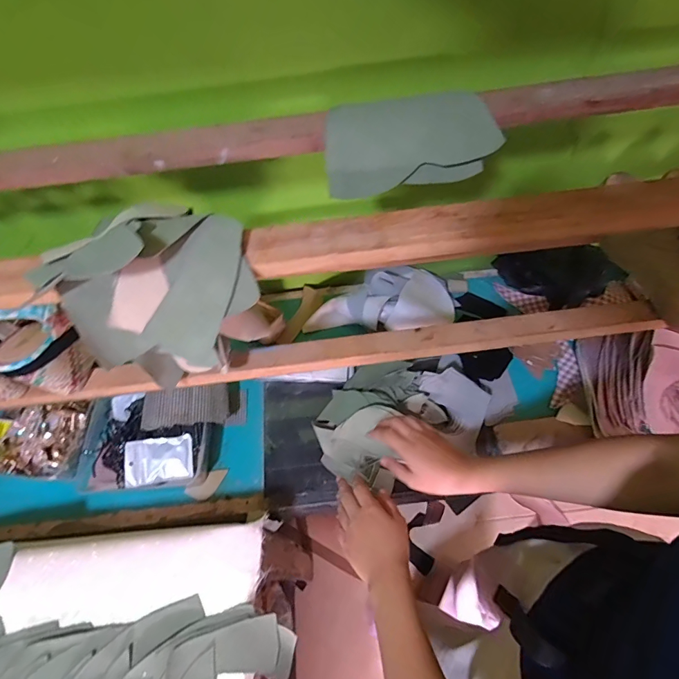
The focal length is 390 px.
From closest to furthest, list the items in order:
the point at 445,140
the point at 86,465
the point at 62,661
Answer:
1. the point at 445,140
2. the point at 62,661
3. the point at 86,465

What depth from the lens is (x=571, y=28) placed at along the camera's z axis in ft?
1.703

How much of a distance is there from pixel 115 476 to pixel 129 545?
164 mm

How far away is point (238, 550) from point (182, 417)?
243 mm

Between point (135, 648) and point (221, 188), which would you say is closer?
point (135, 648)

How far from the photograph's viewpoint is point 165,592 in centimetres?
47.2

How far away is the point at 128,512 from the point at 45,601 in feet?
0.584

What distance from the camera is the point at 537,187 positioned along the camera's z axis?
75.0 centimetres

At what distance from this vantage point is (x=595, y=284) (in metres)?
0.789

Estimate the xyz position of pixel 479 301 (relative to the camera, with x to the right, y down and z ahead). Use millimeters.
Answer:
(296, -80, 829)

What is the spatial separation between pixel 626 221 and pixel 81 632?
70.8cm

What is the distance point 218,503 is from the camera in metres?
0.642

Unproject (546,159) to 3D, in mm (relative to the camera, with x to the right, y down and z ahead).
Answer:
(357, -311, 676)

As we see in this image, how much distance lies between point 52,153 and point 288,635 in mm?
597

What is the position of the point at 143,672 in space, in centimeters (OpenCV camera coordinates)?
(-21.7, 36.9, 43.4)

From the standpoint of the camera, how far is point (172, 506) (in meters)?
0.649

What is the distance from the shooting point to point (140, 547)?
19.55 inches

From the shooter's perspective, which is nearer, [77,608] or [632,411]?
[77,608]

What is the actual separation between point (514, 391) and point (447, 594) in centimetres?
65.0

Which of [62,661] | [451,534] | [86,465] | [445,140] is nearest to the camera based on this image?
[445,140]

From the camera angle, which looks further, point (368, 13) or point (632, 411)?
point (632, 411)

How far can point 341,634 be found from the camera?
107.5 centimetres

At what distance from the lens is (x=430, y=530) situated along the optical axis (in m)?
1.315
